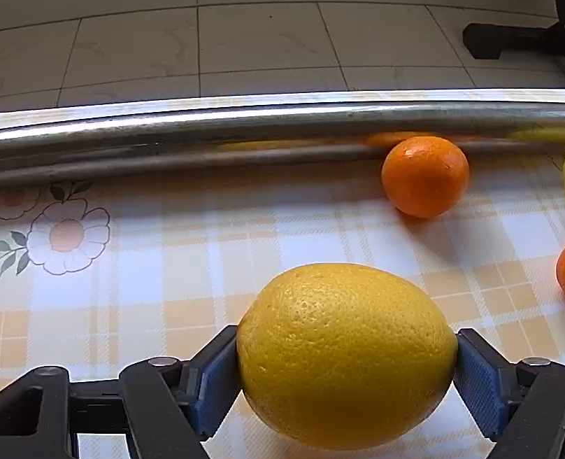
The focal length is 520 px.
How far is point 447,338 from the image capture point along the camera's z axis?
128 mm

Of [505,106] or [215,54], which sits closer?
[505,106]

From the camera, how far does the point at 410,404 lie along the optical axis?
0.119 metres

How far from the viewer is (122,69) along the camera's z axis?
1.047 meters

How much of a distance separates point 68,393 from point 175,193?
0.486ft

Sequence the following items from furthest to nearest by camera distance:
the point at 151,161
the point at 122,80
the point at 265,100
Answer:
1. the point at 122,80
2. the point at 265,100
3. the point at 151,161

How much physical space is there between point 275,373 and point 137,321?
0.093m

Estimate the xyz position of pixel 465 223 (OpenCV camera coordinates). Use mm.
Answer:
(83, -2, 231)

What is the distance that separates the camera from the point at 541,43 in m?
1.138

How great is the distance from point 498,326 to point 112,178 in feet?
0.589

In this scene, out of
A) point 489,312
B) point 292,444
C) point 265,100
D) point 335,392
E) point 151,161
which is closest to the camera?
point 335,392

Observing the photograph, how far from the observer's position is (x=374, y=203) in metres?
0.235

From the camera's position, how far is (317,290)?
0.414ft

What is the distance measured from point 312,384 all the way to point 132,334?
0.098 m

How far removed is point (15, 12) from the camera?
109.4 cm

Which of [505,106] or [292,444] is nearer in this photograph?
[292,444]

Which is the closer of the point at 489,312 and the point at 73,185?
the point at 489,312

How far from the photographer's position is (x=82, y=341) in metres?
0.188

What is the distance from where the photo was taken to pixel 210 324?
0.644ft

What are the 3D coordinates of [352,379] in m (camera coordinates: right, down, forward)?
(0.015, 0.034, 0.115)

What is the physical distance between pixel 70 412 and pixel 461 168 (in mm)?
183

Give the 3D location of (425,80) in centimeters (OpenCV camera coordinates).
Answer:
(30.7, -32.5, 108.3)

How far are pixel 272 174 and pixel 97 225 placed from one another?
3.26 inches
